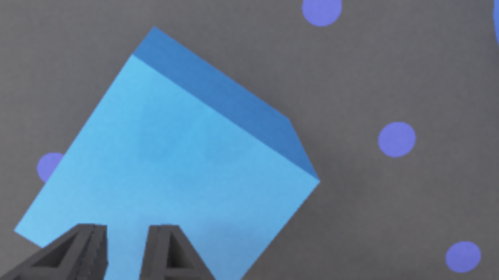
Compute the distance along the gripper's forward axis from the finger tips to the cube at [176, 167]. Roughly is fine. 18 mm
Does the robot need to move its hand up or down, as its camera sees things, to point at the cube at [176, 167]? up
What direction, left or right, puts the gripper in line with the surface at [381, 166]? right
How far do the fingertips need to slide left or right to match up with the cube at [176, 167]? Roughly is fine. 10 mm to the right
